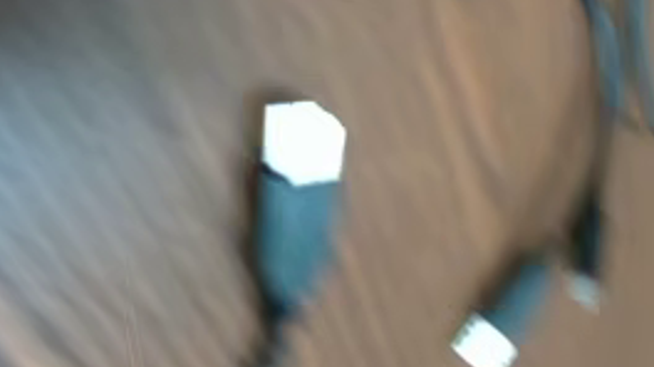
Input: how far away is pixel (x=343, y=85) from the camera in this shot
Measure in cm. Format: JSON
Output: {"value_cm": 17.6}
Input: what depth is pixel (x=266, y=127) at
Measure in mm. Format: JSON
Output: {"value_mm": 164}
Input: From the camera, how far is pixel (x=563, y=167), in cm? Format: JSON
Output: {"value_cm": 26.2}
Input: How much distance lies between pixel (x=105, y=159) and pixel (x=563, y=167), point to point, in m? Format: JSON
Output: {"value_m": 0.167}
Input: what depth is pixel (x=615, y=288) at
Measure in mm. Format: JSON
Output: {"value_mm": 332}
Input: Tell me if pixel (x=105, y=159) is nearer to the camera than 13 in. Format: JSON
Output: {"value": true}
